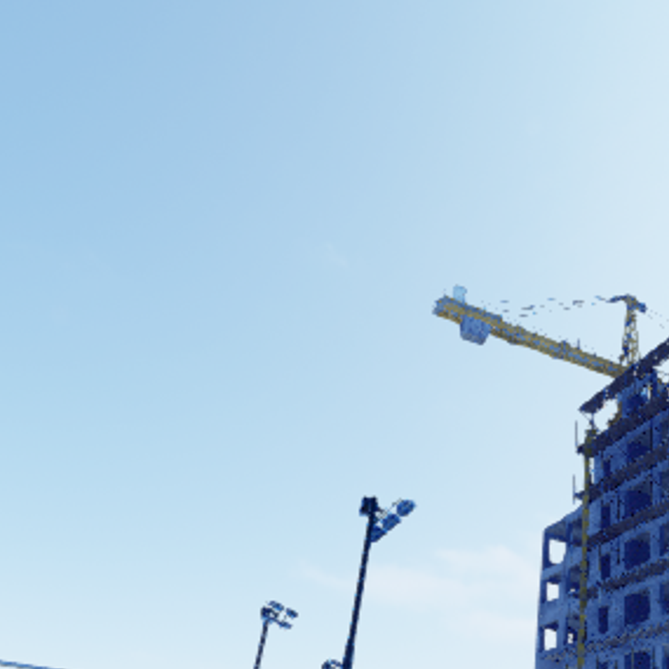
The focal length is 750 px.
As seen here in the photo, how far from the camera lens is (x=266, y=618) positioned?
44.6 meters

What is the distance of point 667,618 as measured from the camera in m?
41.9

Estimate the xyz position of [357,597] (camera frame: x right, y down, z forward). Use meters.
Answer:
(0.88, 9.58, 26.21)

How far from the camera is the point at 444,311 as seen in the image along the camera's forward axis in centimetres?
7706

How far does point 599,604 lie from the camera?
49696 mm

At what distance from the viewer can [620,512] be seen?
51.1 meters

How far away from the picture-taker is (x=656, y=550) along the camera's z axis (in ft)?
149

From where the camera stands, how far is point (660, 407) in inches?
1967

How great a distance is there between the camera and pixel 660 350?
51.3 m

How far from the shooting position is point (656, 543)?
45764mm

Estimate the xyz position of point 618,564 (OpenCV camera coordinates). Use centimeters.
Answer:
(2009, 1631, 4882)

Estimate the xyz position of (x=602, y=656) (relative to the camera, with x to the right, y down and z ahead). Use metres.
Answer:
(18.57, 22.46, 47.23)
